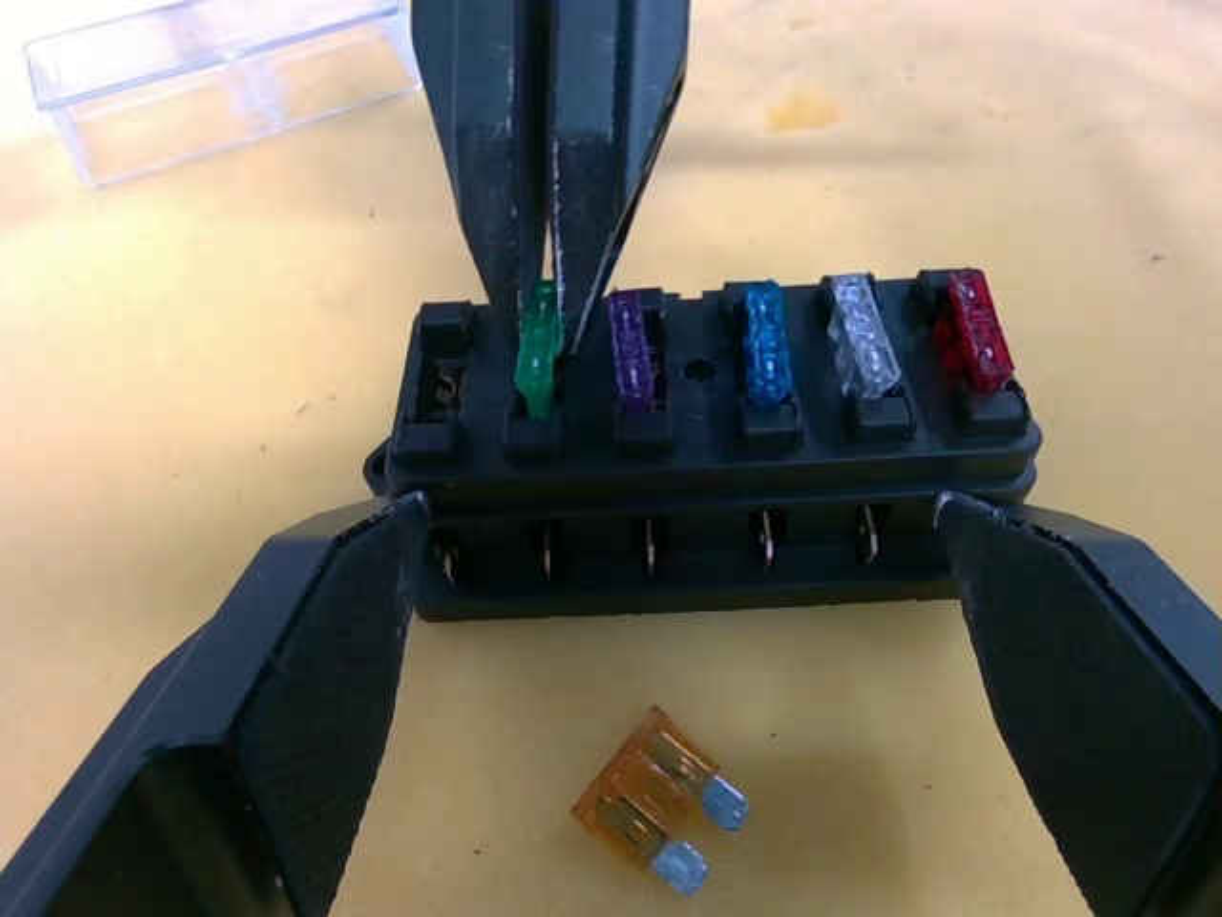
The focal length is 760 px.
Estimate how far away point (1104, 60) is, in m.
0.205
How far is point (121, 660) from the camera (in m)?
0.122
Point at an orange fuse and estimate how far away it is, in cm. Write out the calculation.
Location: (659, 805)
Endpoints: (626, 859), (707, 757)
Size in pixels = sqrt((707 - 626)^2 + (859 - 757)^2) = 130 px
Physical size: about 1.7 cm
Depth = focal length * physical size / size in pixels = 760 * 1.7 / 130 = 9.9 cm
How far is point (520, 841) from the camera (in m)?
0.103
